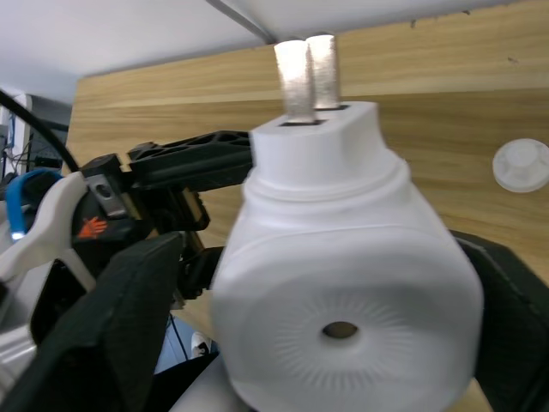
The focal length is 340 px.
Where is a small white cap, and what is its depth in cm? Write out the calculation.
Position in the image: (521, 160)
Endpoints: (520, 139), (520, 191)
Size in pixels = 191 − 139 = 52 px
Actual size ≈ 3.1 cm
Depth = focal length × actual size ÷ size in pixels = 340 × 3.1 ÷ 52 = 20.3 cm
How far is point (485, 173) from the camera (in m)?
0.208
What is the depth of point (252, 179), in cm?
7.7
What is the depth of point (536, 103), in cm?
19.7
